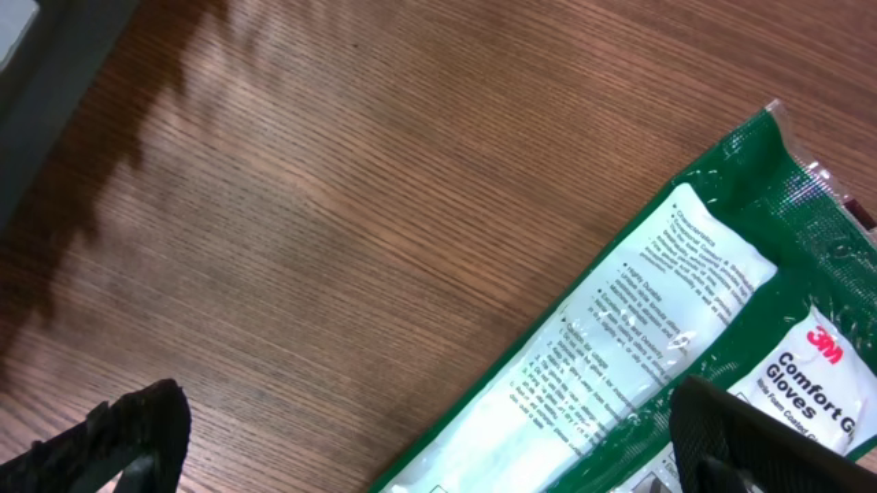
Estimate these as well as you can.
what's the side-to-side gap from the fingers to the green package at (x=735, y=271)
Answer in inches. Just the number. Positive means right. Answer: 4.8
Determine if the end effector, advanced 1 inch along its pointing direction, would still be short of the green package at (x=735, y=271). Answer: yes
